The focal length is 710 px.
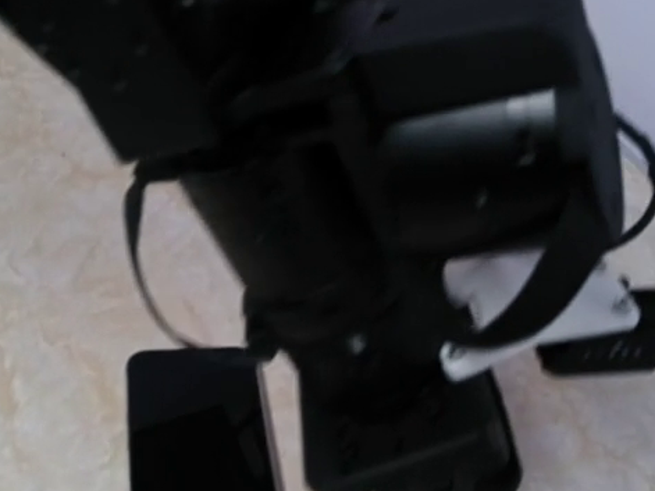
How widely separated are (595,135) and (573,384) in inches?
11.56

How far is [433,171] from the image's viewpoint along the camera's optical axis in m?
0.165

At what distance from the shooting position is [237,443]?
0.350 meters

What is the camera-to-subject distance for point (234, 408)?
364 mm

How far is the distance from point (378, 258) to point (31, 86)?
1.419 ft

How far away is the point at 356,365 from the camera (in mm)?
227

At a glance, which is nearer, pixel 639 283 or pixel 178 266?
pixel 178 266

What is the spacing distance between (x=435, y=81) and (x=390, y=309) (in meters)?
0.084

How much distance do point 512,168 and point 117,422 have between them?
0.879ft

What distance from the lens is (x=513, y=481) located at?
329 mm

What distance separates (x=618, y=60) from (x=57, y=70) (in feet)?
1.925

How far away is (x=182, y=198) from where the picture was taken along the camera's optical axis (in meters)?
0.474

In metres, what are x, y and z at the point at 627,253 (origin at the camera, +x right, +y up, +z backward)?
(0.223, -0.007, -0.507)

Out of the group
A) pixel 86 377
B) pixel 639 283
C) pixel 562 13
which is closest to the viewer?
pixel 562 13

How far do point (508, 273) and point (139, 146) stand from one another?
0.362ft

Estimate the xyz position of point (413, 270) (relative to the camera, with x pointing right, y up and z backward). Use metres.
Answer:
(0.024, -0.007, -0.195)

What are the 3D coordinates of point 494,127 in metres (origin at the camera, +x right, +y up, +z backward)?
(0.038, 0.027, -0.157)

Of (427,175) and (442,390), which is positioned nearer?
(427,175)

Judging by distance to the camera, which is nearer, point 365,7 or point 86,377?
point 365,7

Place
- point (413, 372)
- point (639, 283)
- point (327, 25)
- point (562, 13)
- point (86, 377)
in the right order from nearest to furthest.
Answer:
point (562, 13), point (327, 25), point (413, 372), point (86, 377), point (639, 283)

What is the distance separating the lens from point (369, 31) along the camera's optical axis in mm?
169

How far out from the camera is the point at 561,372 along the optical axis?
247 mm

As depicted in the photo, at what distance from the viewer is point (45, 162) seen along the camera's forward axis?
477 mm
